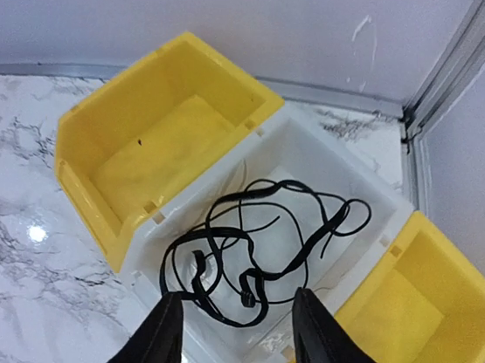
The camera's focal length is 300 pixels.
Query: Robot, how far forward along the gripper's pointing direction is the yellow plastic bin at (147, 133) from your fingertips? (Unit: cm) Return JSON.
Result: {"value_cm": 21.5}
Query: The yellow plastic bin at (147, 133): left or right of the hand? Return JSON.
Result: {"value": "left"}
